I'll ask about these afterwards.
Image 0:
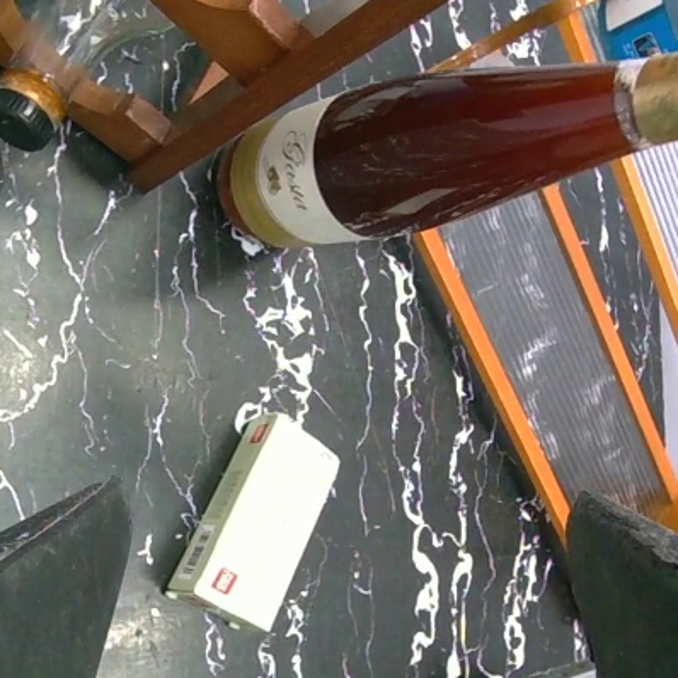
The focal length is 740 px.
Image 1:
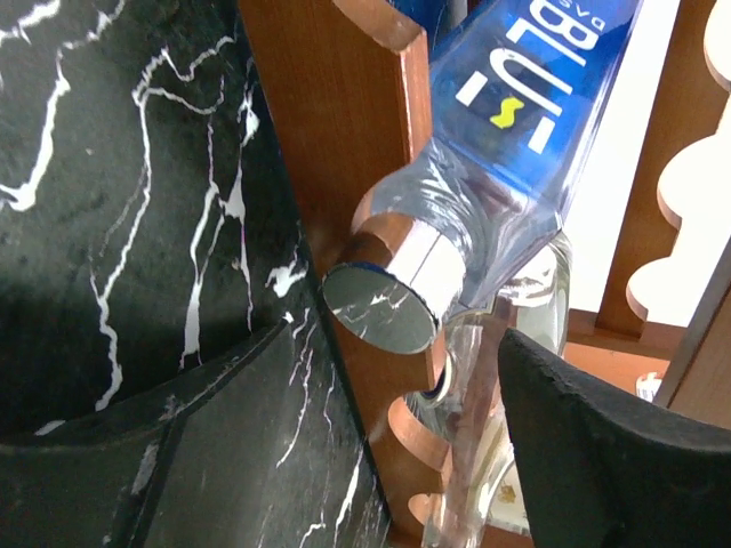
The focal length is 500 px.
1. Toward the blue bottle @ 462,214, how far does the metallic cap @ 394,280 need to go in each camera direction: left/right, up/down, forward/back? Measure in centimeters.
right: 1.8 cm / up: 1.8 cm / forward: 1.3 cm
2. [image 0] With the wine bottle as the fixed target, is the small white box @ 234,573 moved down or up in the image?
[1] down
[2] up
[2] up
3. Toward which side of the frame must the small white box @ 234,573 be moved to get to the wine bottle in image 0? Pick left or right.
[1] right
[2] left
[1] right
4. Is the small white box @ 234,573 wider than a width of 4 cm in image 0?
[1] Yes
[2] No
[1] Yes
